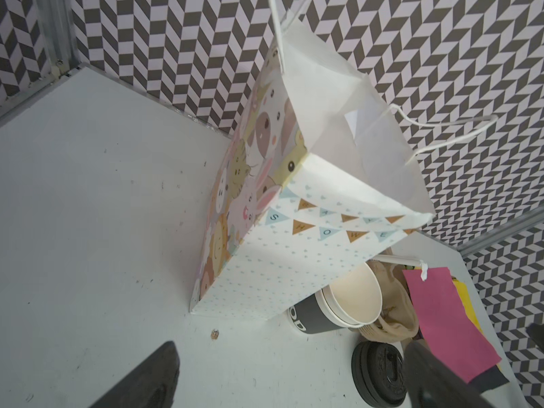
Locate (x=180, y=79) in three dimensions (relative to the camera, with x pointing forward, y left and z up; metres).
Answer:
(0.490, 0.181, 0.232)

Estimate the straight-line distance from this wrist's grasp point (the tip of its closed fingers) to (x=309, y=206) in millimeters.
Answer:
75

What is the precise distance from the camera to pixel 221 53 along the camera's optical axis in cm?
45.1

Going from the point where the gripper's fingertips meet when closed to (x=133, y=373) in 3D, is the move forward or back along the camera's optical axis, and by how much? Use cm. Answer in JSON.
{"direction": "back", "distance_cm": 2.1}

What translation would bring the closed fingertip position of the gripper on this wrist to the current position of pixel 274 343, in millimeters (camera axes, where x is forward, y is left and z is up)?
(229, 1, -133)

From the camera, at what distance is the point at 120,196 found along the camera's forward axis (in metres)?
0.346

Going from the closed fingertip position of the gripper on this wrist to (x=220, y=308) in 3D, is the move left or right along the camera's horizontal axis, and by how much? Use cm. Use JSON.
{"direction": "left", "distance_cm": 6.9}

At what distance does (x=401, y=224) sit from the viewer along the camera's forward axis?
147 millimetres

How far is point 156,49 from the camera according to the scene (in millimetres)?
460

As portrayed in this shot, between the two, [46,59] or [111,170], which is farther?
[46,59]

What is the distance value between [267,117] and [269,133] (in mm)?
19

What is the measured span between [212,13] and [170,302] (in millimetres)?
436

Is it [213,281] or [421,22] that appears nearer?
[213,281]

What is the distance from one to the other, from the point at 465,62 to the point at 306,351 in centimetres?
55.7

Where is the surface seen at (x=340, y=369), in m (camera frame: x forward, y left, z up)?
(0.339, -0.110, -0.249)

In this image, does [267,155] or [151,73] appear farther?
[151,73]

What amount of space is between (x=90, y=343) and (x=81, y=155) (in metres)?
0.249

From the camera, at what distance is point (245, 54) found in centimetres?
44.8

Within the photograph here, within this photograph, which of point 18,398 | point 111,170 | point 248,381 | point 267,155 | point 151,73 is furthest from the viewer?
point 151,73

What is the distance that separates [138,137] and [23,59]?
204 mm

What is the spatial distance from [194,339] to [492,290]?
956mm

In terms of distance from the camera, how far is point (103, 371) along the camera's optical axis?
232mm

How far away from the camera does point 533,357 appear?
56.7 cm

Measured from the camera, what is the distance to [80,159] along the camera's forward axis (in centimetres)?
35.4

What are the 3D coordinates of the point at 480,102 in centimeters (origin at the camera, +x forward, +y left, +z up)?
(46.1, -43.3, 19.8)

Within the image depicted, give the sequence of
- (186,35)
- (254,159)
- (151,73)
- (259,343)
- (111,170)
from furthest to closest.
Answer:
(151,73)
(186,35)
(111,170)
(259,343)
(254,159)

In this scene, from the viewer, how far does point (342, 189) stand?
12.4cm
